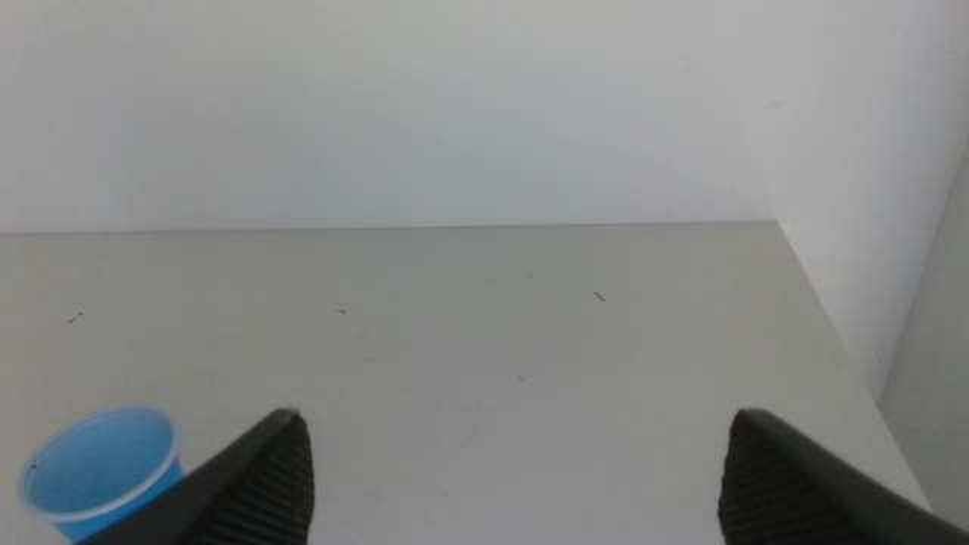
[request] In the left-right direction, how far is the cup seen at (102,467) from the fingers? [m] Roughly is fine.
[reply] 0.21 m to the left
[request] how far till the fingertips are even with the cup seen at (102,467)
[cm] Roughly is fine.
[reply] 20 cm
